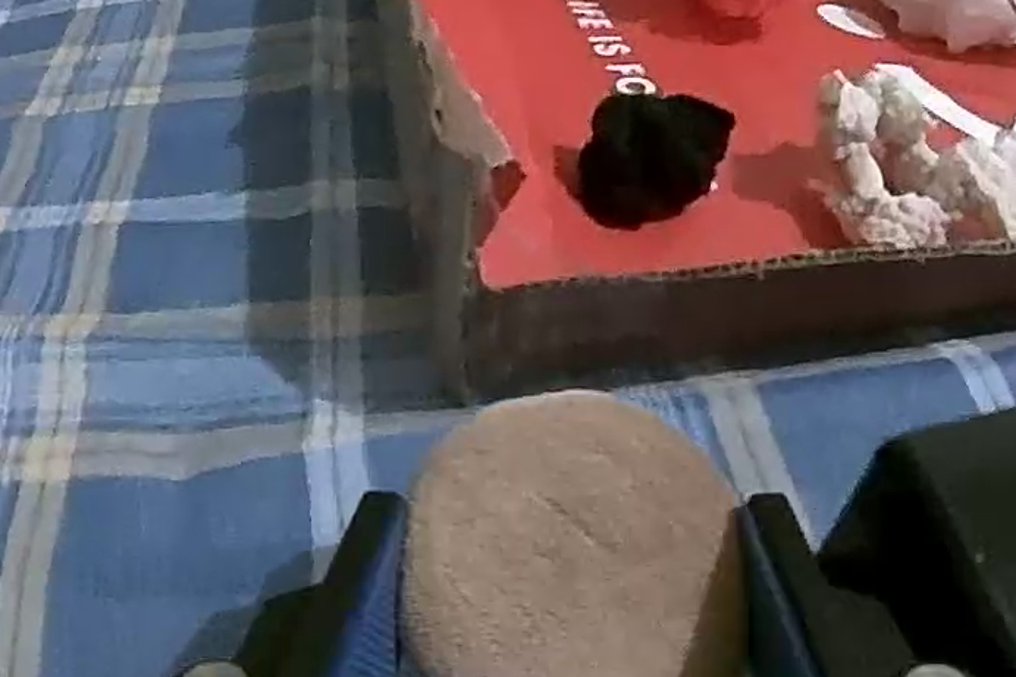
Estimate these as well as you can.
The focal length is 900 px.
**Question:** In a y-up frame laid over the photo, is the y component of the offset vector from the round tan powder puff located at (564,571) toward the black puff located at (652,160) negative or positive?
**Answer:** Positive

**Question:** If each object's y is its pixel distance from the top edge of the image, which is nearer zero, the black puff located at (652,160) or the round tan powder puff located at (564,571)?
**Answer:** The black puff

